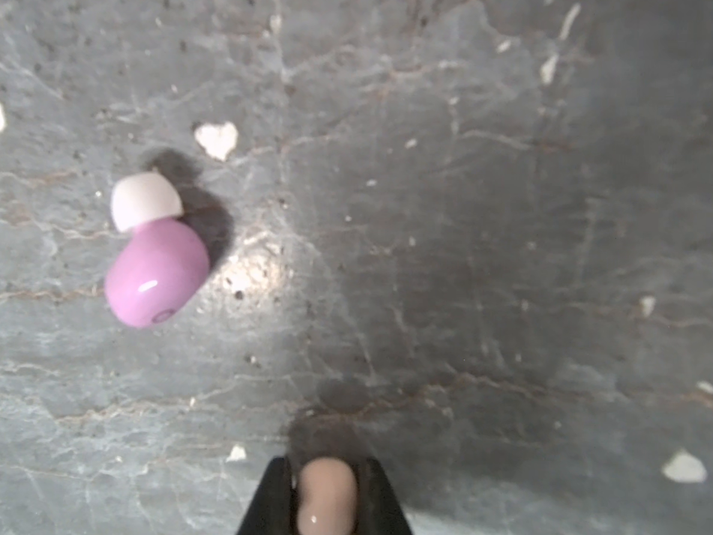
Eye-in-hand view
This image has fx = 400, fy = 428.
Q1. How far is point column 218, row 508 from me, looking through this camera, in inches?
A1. 4.3 inches.

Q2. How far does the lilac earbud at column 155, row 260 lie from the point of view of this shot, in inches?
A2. The camera is 2.7 inches from the lilac earbud at column 155, row 260.

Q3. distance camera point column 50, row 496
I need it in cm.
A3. Somewhere near 11.5 centimetres.

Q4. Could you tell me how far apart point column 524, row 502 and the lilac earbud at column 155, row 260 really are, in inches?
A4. I get 3.7 inches.

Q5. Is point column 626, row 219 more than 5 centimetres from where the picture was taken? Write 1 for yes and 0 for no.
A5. 1

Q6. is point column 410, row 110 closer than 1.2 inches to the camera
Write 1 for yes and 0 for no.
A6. 0

